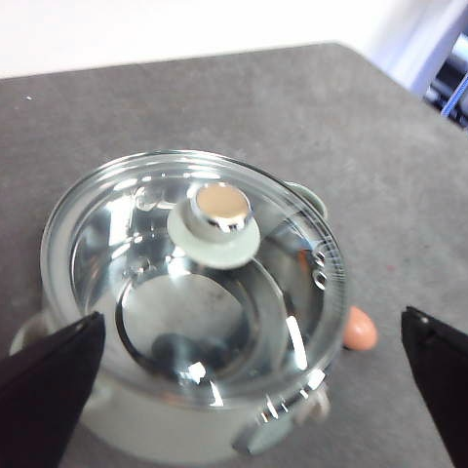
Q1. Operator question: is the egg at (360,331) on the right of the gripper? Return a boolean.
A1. True

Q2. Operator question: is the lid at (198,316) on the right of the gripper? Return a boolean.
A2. False

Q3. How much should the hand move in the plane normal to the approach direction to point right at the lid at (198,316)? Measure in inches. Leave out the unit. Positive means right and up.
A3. (-2.3, -6.7)

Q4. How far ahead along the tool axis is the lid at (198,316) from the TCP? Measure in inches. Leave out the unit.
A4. 11.4

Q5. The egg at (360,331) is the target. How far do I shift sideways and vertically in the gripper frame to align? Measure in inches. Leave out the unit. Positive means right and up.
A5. (4.5, -7.7)

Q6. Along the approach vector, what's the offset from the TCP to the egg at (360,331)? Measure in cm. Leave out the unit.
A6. 29.7

